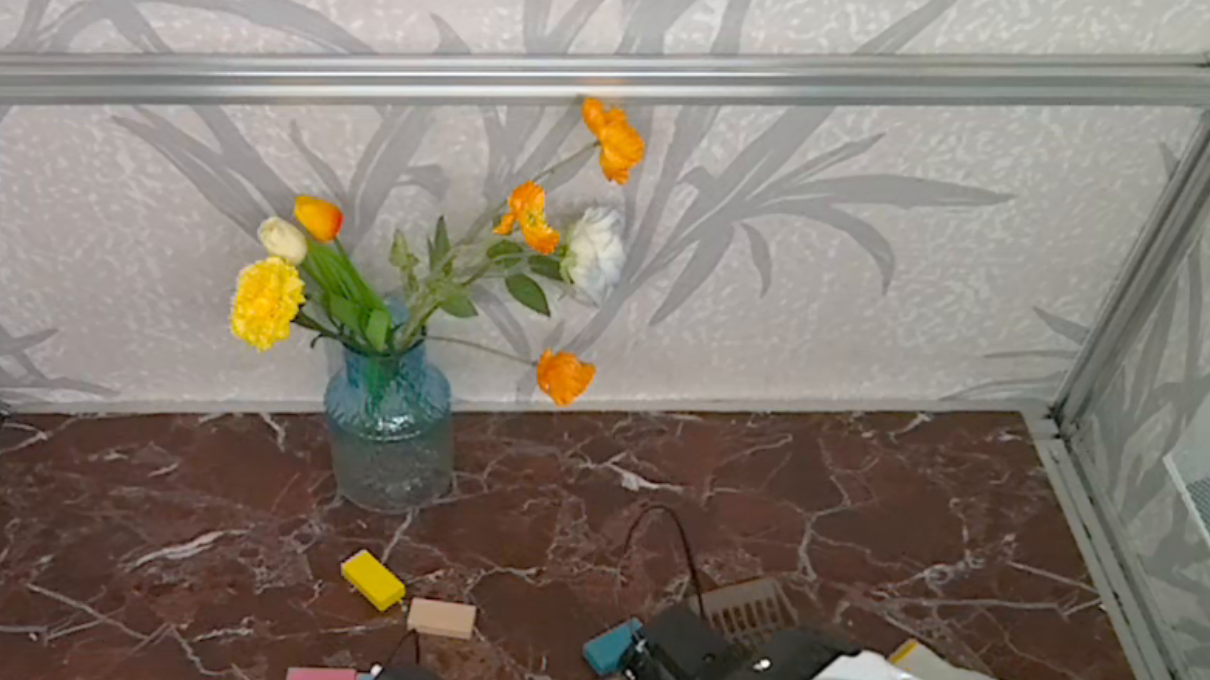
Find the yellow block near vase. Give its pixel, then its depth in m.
(366, 572), 1.092 m
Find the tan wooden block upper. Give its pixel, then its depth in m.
(433, 618), 1.059 m
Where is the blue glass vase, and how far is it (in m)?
(389, 417), 1.059 m
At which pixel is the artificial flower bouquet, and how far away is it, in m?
(293, 285), 0.924 m
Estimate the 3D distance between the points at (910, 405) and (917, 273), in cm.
17.1
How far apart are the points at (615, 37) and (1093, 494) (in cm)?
71.1
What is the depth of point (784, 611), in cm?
105.3
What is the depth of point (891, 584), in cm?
109.4
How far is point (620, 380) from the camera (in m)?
1.25
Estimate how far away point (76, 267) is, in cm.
113.2
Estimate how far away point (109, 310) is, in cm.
117.6
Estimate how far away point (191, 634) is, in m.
1.06
